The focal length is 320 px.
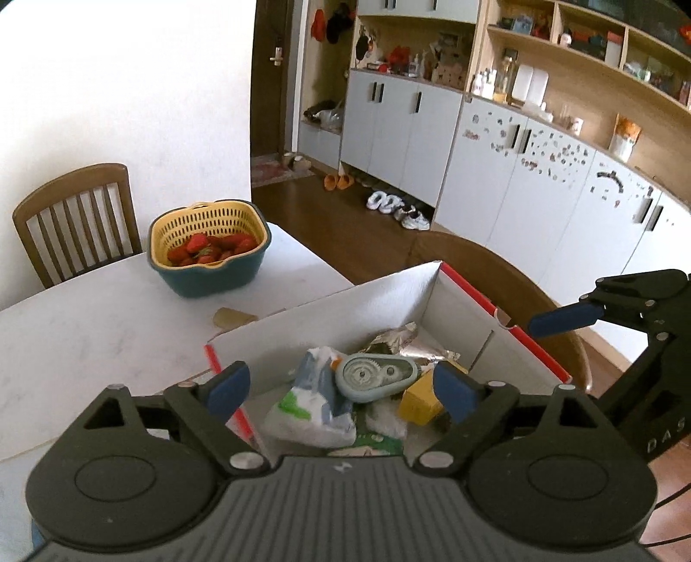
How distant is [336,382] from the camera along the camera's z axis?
29.9 cm

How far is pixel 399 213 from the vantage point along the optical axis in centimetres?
219.6

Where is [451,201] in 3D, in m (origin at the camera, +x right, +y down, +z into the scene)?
(0.675, -0.560, 1.902)

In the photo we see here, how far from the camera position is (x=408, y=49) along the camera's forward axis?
190.8 centimetres

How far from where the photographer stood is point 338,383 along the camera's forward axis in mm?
296

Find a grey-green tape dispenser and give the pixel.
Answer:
[376,377]

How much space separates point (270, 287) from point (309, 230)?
1585mm

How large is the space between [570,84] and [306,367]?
2.075 metres

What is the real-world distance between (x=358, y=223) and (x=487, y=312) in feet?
6.316

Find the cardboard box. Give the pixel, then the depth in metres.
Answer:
(328, 303), 0.306 metres

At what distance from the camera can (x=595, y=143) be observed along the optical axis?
1273mm

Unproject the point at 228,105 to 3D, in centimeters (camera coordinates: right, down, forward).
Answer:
(-41.0, -65.0, 94.6)

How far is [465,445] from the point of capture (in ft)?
0.204

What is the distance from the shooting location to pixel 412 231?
87.18 inches

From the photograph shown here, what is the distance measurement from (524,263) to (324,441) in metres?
1.793

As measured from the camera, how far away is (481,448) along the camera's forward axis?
63 mm

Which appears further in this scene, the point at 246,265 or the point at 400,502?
the point at 246,265

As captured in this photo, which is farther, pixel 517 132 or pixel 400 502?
pixel 517 132

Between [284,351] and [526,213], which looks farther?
[526,213]

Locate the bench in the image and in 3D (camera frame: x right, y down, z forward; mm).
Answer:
(87,329), at (-370, 56, 350)
